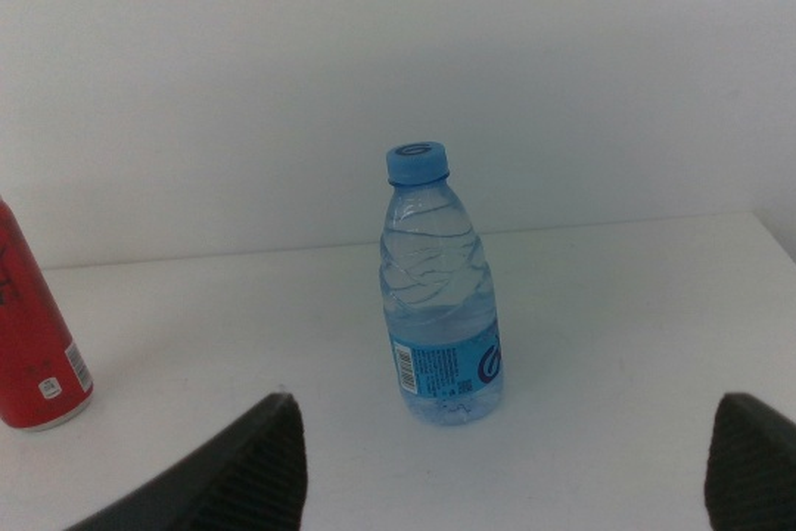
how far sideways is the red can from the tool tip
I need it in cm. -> Left 28.0 centimetres
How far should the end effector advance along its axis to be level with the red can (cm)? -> 27.6 centimetres
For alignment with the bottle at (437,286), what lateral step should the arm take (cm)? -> Left 2.5 centimetres
